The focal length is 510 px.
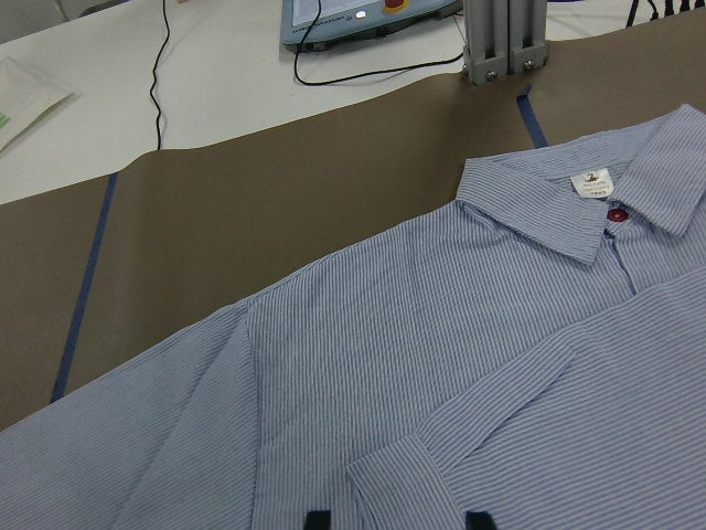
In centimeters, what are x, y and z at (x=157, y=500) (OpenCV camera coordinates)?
(-12.1, 14.6, 31.3)

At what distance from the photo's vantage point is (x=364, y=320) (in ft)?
1.150

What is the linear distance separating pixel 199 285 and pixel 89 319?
0.316 ft

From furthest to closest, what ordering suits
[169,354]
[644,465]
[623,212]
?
[169,354] → [623,212] → [644,465]

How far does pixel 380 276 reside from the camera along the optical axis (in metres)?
0.369

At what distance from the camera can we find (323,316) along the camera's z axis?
14.25 inches

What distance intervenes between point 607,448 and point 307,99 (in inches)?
22.44

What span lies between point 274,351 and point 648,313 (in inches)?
9.37

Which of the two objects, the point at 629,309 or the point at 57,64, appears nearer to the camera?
the point at 629,309

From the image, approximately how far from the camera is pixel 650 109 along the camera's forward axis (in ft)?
1.303

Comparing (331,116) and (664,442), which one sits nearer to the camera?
(664,442)

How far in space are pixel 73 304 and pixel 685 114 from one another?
1.654 ft

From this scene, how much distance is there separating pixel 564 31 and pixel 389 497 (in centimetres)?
60.7

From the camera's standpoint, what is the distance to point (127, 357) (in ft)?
1.263

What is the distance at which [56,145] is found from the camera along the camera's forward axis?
2.602 ft

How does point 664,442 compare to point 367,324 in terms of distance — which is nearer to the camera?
point 664,442

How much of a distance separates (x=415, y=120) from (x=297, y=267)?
0.175 metres

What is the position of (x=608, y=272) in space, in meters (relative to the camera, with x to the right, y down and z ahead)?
(0.164, 0.006, 0.328)

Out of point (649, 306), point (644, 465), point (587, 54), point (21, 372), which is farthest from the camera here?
point (587, 54)

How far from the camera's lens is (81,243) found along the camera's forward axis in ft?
1.560

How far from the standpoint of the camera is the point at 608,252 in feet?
1.106

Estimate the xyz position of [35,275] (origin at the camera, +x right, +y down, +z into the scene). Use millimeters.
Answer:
(-291, 11, 466)

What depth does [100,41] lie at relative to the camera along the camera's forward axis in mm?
968
